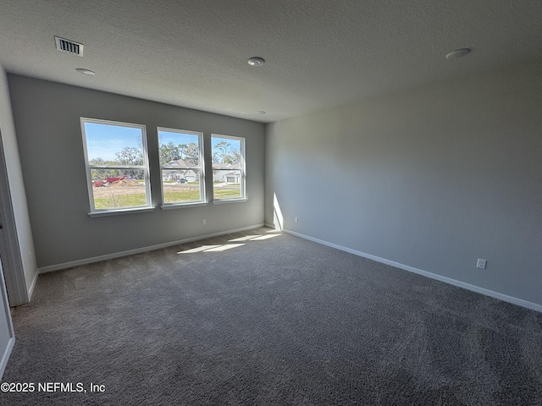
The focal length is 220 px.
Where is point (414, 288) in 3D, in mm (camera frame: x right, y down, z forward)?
(1792, 1063, 2773)

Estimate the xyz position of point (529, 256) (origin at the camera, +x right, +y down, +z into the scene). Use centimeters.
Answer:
(275, 57, 236)

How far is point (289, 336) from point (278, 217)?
3534 mm

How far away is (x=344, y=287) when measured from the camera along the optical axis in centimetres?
279

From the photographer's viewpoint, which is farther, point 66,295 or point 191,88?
point 191,88

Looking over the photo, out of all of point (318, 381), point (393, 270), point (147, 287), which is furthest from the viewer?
point (393, 270)

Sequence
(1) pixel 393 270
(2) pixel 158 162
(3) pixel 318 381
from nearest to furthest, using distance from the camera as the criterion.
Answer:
(3) pixel 318 381 → (1) pixel 393 270 → (2) pixel 158 162

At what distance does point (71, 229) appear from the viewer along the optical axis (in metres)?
3.24

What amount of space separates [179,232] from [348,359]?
3618 millimetres

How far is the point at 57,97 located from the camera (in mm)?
2980

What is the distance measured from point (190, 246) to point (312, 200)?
2558 millimetres

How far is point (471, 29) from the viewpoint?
1748 mm

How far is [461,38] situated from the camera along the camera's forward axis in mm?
1878

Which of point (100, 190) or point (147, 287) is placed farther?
point (100, 190)

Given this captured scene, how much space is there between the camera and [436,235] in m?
2.98

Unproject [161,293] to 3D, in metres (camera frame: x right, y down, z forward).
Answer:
(-1.30, 1.07, 2.63)

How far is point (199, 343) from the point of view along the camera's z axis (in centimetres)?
186

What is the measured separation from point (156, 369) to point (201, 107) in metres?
3.95

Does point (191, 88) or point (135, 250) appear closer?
point (191, 88)

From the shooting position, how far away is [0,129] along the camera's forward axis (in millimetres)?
2049

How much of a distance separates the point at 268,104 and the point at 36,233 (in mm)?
3856

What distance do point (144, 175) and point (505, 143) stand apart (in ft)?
16.3

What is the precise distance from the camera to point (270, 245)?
4301mm
